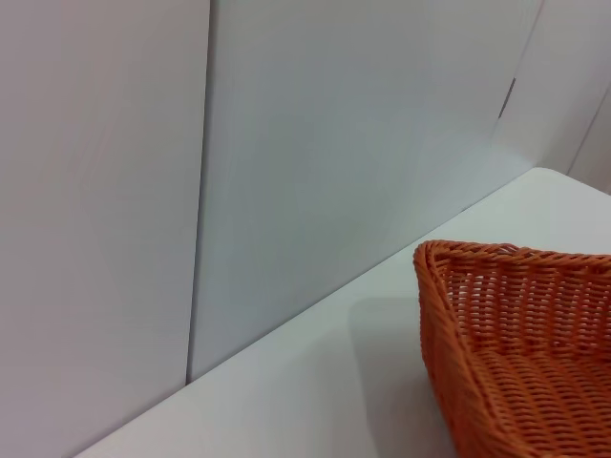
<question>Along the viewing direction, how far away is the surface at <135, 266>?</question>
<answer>0.345 meters</answer>
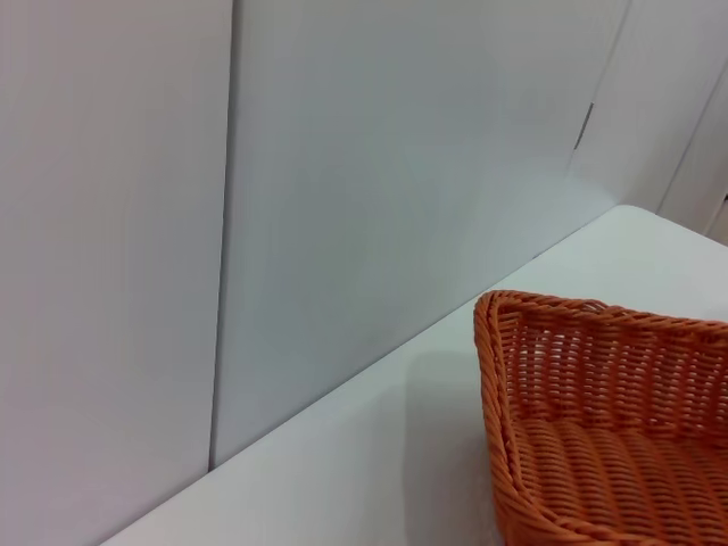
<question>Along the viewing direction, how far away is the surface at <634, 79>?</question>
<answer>0.757 meters</answer>
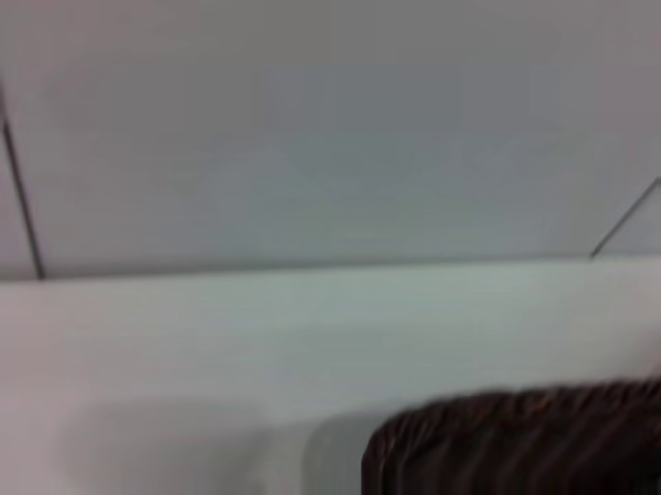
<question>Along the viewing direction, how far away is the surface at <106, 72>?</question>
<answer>0.301 meters</answer>
